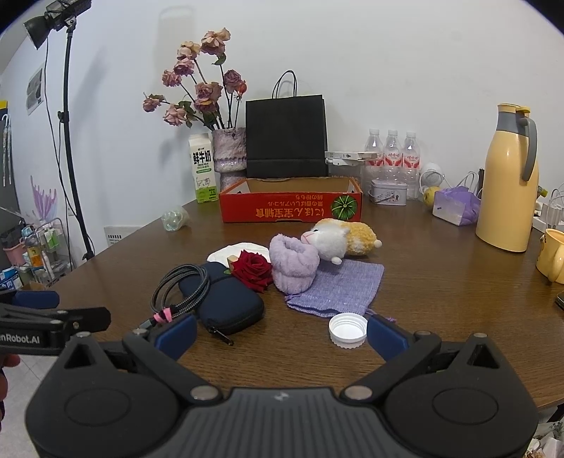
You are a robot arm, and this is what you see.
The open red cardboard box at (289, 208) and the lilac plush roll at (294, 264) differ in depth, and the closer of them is the lilac plush roll.
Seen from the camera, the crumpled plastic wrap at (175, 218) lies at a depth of fifty-eight centimetres.
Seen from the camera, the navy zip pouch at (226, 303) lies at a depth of twenty-eight centimetres.
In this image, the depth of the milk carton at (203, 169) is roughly eighty-one centimetres.
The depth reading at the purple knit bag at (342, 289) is thirty-three centimetres.
